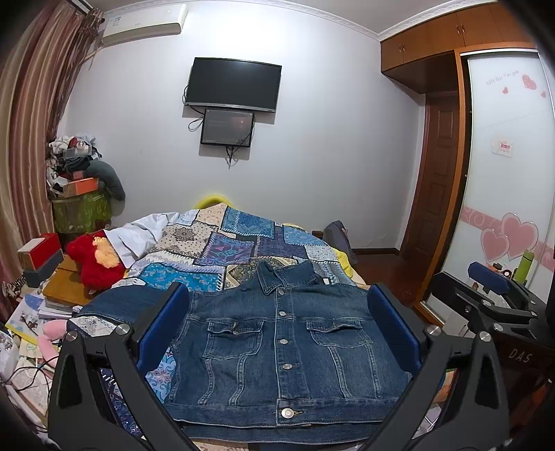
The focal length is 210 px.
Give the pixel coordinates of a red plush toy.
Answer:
(95, 258)

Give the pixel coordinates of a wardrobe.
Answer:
(502,173)

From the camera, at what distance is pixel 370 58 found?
1615 mm

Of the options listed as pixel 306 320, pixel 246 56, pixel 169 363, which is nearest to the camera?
pixel 169 363

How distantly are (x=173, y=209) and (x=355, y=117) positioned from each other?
6.326 ft

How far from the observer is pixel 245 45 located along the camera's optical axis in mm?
1373

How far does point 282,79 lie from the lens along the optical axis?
5.123 ft

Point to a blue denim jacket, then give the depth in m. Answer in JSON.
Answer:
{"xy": [277, 350], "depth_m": 0.346}

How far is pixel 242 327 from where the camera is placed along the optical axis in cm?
45.4

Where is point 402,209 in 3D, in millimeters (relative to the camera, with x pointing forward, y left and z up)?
(2320, -1546, 178)

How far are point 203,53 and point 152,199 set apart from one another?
1387mm

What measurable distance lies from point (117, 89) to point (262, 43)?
1375mm

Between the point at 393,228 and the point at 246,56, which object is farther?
the point at 393,228

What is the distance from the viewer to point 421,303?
1275mm

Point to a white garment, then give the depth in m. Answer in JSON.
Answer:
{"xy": [138, 236], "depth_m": 0.765}

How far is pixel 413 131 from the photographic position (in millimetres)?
2015

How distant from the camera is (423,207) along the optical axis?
2.045 m

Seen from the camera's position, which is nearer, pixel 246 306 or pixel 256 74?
pixel 246 306

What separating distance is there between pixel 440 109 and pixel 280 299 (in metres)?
2.630

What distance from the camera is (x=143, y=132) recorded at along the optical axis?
1.437m

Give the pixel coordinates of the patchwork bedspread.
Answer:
[236, 246]

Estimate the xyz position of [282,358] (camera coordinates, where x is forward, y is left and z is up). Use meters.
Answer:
(0.318, -0.008, -0.235)
